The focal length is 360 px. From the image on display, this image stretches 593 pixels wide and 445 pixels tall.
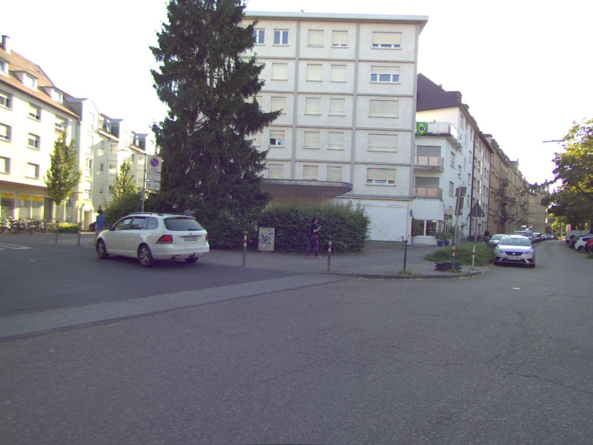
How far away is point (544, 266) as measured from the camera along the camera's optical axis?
16301mm

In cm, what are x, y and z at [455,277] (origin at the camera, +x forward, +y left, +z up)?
(1117, -481, -160)

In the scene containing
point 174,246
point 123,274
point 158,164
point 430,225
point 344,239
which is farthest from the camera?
point 430,225

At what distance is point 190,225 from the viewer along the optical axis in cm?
1028

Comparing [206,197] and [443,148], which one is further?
[443,148]

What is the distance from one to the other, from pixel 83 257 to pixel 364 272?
338 inches

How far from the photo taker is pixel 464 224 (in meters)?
48.5

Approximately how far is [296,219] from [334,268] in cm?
644

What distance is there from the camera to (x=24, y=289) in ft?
21.5

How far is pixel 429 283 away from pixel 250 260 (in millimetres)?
5510

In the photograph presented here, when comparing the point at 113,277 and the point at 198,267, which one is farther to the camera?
the point at 198,267

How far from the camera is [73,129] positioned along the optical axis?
41.9 meters

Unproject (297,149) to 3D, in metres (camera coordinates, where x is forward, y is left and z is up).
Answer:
(32.62, -0.05, 6.24)

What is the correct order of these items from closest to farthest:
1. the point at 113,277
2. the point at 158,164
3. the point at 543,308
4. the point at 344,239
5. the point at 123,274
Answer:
1. the point at 543,308
2. the point at 113,277
3. the point at 123,274
4. the point at 158,164
5. the point at 344,239

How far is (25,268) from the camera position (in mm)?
8694

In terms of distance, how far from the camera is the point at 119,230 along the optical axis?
10813 millimetres

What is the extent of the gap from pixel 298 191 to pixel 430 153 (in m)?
14.6

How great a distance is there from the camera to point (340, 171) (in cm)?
3263

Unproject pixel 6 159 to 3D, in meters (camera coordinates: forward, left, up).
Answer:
(32.35, 26.19, 5.46)

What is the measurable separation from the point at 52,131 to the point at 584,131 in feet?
175

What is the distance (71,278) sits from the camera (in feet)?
25.5

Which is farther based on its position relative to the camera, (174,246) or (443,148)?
(443,148)

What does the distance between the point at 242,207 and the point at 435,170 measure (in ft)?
84.1
